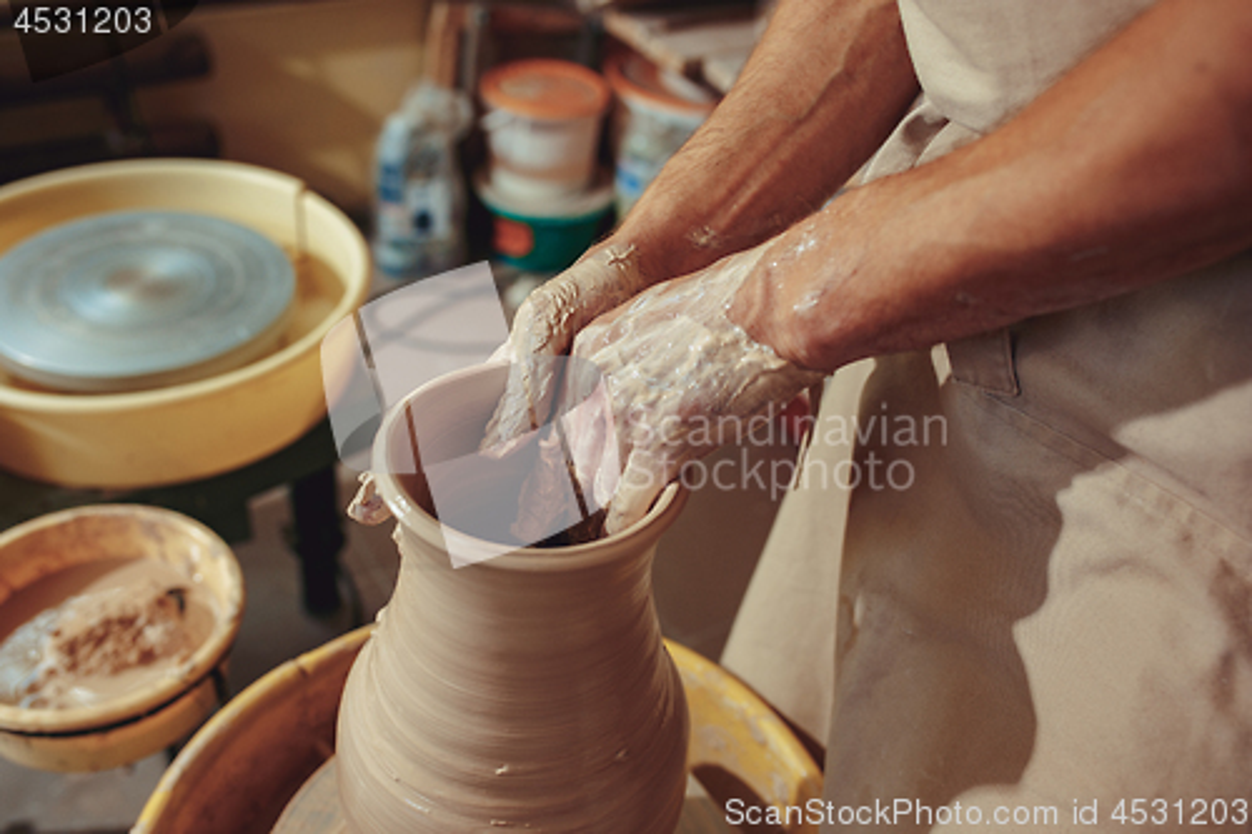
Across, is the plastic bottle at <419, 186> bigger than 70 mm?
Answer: yes
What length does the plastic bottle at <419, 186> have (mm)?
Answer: ~286 mm
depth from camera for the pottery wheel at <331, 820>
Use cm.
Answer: ~69.3 cm
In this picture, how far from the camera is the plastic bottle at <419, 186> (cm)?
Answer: ~174.6 cm
